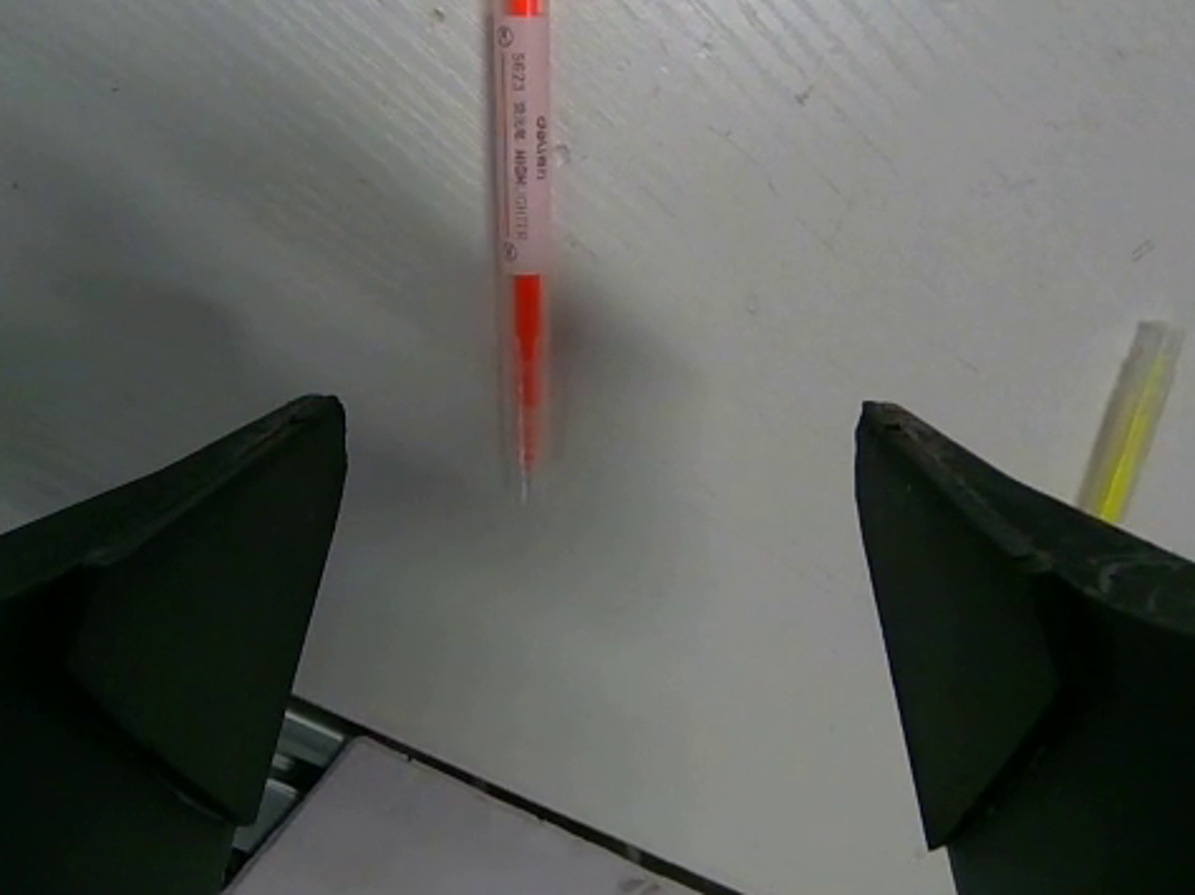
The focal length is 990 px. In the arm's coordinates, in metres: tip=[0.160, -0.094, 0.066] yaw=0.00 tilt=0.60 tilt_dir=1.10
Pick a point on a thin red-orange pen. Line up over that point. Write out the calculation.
Thin red-orange pen: pixel (533, 230)
Spot straight below the gripper: (525, 305)
Offset right in the picture ≈ 0.001 m
Offset up in the picture ≈ 0.015 m
Picture right, in the arm's axes = (cos(yaw), sin(yaw)) = (cos(0.00), sin(0.00)) = (1.000, 0.000)
Picture up, in the arm's axes = (-sin(yaw), cos(yaw)) = (0.000, 1.000)
Move = offset right × picture right + offset up × picture up = 0.001 × (1.000, 0.000) + 0.015 × (0.000, 1.000) = (0.001, 0.015) m
Target = tip + move = (0.160, -0.094) + (0.001, 0.015) = (0.161, -0.079) m
Length of the move = √(0.001² + 0.015²) = 0.015 m
Lined up to begin with (within 0.02 m)? 0.015 < 0.02, so yes
